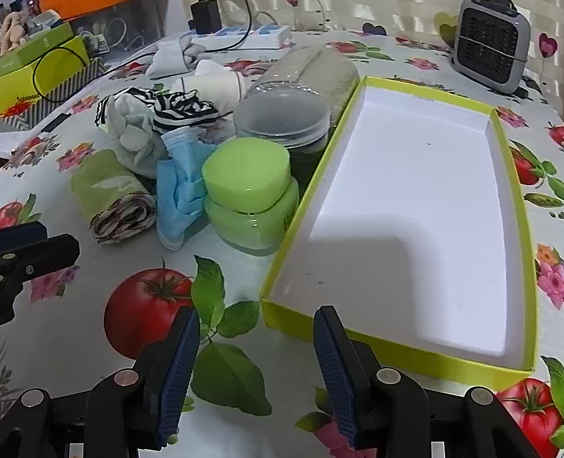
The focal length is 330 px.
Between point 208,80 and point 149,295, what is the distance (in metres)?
0.228

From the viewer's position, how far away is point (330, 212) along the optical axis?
9.14 inches

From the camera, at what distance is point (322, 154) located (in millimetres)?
225

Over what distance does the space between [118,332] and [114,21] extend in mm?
685

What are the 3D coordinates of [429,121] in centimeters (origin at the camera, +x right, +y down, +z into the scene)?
(15.9, -11.4, 30.9)

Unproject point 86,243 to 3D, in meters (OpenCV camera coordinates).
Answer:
(-0.158, 0.012, 0.231)

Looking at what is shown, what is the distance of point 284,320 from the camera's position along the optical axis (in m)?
0.162

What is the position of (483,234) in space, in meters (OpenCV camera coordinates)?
(0.153, 0.003, 0.211)

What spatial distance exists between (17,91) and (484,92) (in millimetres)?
835

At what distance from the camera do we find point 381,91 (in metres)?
0.320

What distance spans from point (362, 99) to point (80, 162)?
0.321m

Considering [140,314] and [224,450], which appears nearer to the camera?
[224,450]

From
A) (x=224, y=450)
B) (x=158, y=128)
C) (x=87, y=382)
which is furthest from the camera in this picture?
(x=158, y=128)

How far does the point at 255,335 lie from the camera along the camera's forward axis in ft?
0.581

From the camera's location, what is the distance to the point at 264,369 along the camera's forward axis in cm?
16.4

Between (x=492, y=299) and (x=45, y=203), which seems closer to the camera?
(x=492, y=299)

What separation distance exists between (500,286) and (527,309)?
39 millimetres

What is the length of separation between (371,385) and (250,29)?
0.601 metres

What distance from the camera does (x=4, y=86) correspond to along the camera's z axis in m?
0.442

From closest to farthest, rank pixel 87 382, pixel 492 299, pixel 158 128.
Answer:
1. pixel 87 382
2. pixel 492 299
3. pixel 158 128

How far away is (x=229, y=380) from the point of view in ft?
0.524

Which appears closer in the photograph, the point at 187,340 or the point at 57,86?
the point at 187,340

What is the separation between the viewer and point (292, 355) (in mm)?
168
